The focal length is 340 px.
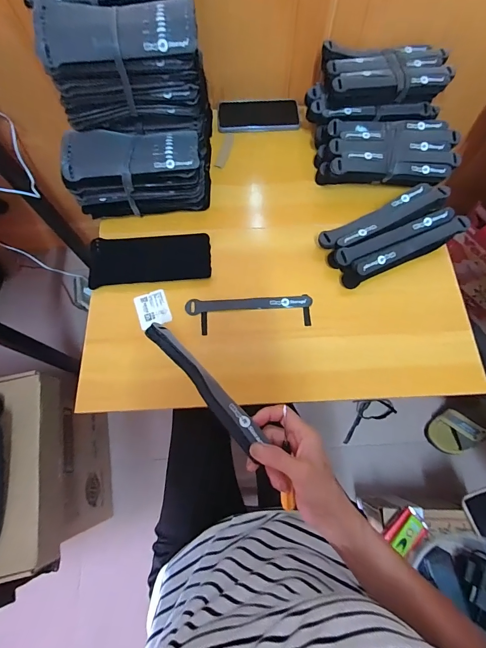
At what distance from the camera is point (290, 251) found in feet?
1.919

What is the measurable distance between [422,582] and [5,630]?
2.721ft

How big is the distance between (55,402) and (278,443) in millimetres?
528

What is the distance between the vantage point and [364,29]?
559 mm

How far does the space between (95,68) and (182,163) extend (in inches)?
6.28

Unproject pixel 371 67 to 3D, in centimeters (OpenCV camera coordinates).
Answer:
(22.1, -44.2, 55.3)

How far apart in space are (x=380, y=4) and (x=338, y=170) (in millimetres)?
286

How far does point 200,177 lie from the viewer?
1.806ft

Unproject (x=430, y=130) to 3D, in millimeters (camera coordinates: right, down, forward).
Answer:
(316, -328, 546)

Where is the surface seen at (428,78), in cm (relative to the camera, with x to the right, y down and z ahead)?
(31.4, -41.5, 54.2)

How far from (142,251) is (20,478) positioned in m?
0.439

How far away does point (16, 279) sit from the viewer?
107.4cm

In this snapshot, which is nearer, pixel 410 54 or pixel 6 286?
pixel 410 54

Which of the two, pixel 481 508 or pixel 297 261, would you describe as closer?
pixel 297 261

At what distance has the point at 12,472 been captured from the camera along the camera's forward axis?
59.5 centimetres

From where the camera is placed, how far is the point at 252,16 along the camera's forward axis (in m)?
0.547

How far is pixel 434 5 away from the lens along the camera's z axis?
534 millimetres

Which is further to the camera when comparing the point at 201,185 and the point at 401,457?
the point at 401,457

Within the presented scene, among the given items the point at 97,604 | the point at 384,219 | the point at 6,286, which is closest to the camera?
the point at 384,219

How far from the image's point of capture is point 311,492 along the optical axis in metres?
0.340

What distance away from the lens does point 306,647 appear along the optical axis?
0.823ft

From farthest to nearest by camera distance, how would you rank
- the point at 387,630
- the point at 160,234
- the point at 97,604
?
the point at 97,604, the point at 160,234, the point at 387,630

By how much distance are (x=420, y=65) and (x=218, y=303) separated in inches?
21.03
